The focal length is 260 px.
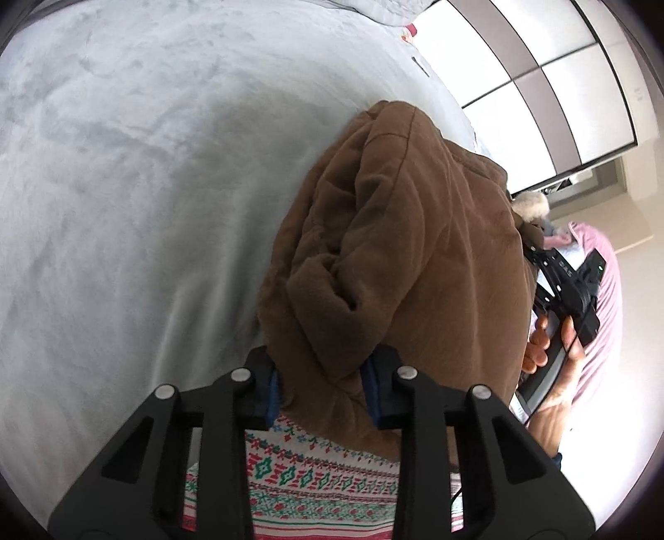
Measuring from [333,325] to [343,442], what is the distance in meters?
0.07

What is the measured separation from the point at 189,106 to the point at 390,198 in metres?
0.17

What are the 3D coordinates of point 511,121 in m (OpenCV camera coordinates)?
(1.470, -1.124, 1.361)

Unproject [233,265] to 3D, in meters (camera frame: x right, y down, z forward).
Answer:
(-0.054, 0.001, 0.145)

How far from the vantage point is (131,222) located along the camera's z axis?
4.45 inches

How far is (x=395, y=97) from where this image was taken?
40.2cm

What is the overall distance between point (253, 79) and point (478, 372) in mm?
303

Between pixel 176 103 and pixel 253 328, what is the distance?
173mm

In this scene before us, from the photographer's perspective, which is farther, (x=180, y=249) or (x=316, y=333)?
(x=180, y=249)

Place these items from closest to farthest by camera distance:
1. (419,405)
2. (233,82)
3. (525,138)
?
(419,405), (233,82), (525,138)

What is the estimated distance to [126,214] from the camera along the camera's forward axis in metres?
0.11

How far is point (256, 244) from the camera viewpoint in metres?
0.16

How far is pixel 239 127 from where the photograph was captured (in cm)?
17.3

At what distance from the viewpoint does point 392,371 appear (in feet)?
0.27

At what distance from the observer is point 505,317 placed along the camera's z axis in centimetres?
14.9

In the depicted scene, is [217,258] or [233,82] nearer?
[217,258]

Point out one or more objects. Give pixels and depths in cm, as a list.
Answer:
- brown padded coat [398,232]: 9.9 cm
- pale grey plush bedspread [124,187]: 11.2 cm

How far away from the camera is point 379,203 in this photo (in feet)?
0.34
